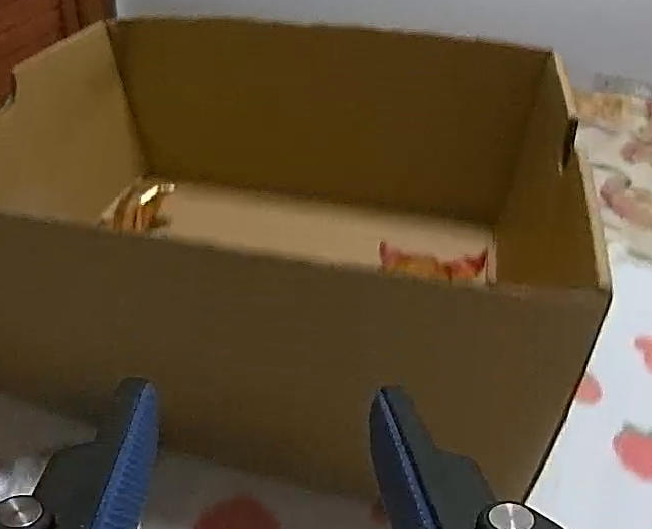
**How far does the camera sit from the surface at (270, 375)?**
20.4 cm

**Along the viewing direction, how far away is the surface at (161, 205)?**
40.1 cm

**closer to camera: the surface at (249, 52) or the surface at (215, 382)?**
the surface at (215, 382)

